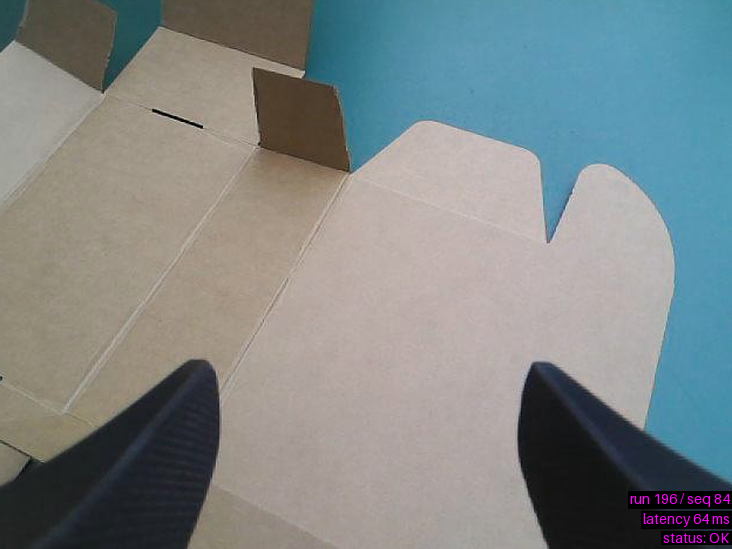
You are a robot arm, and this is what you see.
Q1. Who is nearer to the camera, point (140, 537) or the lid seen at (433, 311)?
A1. Point (140, 537)

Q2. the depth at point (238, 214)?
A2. 50.6 centimetres

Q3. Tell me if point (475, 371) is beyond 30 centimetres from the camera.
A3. Yes

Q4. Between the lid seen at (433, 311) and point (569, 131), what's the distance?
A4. 23.3 centimetres

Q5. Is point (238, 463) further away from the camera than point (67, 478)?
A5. Yes

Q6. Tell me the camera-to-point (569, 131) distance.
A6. 54.9 centimetres

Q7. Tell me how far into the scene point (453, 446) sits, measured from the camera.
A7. 41.0 centimetres

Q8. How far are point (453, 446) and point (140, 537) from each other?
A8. 34.7 centimetres

